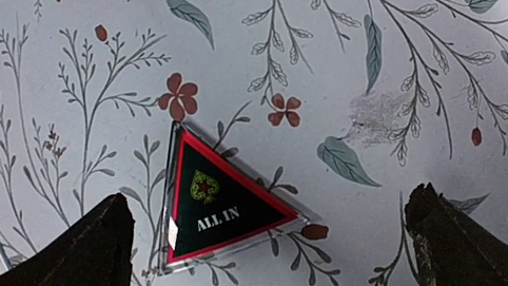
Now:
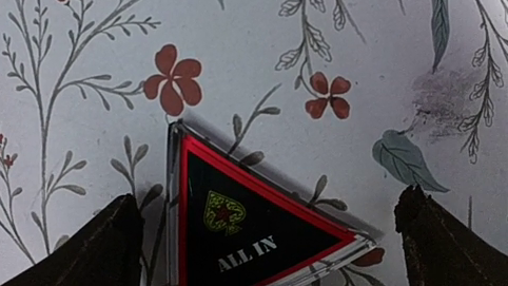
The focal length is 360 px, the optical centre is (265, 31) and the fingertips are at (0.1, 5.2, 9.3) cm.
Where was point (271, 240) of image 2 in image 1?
[235, 210]
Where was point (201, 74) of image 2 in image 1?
[197, 93]
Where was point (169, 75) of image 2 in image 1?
[175, 93]
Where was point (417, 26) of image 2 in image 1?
[354, 61]
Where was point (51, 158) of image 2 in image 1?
[91, 150]
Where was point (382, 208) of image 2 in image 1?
[325, 194]
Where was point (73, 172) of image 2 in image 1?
[106, 160]
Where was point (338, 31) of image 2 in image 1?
[293, 64]
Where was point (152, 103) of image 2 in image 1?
[164, 112]
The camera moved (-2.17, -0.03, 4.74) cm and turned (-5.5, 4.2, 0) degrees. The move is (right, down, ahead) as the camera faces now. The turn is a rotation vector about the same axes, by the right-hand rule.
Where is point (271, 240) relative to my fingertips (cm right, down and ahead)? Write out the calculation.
Same point in image 1: (235, 210)
Lens distortion: noticeable, but triangulation still works here
With the camera's turn undone = (235, 210) rotated by (5.5, -4.2, 0) degrees = (210, 170)
Disparity in y = 170 - 240 = -70 px
Pixels from centre = 170 - 31 = 139 px
Depth = (focal length * move down - pixels from centre * move ahead) / disparity = (360 * (-0.03) - 139 * 4.74) / (-70) = (-10.8 - 658.86) / (-70) = -669.66 / (-70) = 9.6 cm
Right of the camera: about 0.2 cm
Down from the camera: about 6.3 cm
From the fingertips = (right, down, depth) - fingertips = (0.2, 6.3, 9.6) - (0.1, 5.2, 9.3) = (0.1, 1.1, 0.3) cm
Between the fingers? maybe
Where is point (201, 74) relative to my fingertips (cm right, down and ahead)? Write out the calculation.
Same point in image 1: (197, 93)
Lens distortion: small
With the camera's turn undone = (197, 93) rotated by (5.5, -4.2, 0) degrees = (170, 59)
Disparity in x = 170 - 201 = -31 px
Pixels from centre = 170 - 265 = -95 px
Depth = (focal length * move right - pixels from centre * move ahead) / disparity = (360 * (-2.17) - (-95) * 4.74) / (-31) = (-781.2 - (-450.3)) / (-31) = -330.9 / (-31) = 10.7 cm
Right of the camera = (x - centre x) * depth / focal length = (201 - 265) * 10.7 / 360 = -1.9 cm
Down from the camera = (y - centre y) * depth / focal length = (74 - 31) * 10.7 / 360 = 1.3 cm
From the fingertips = (right, down, depth) - fingertips = (-1.9, 1.3, 10.7) - (0.1, 5.2, 9.3) = (-2.0, -3.9, 1.4) cm
Between the fingers? no
